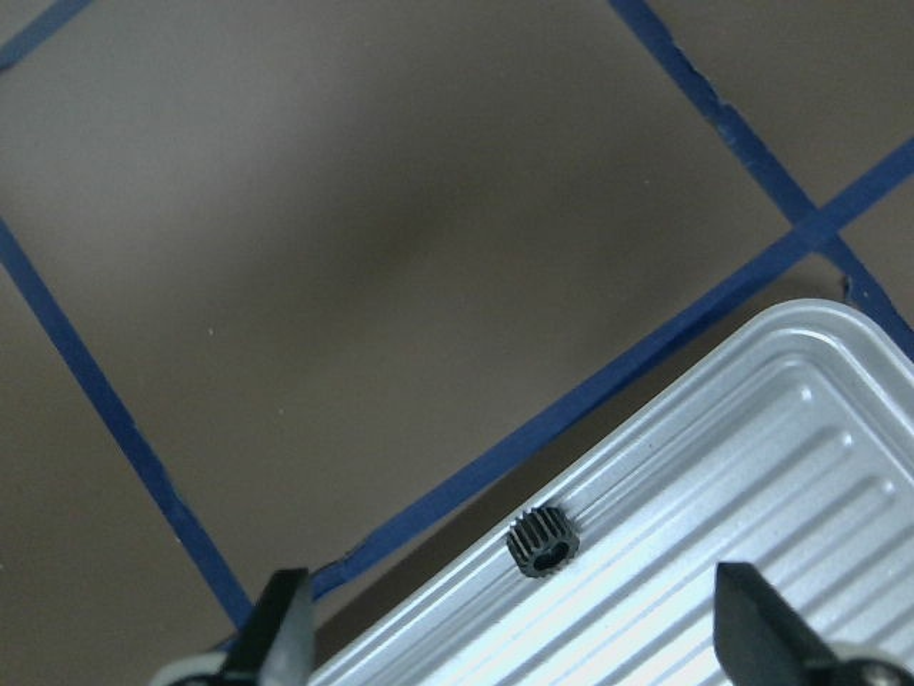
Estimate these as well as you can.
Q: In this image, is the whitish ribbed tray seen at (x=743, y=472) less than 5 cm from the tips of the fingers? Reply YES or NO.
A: NO.
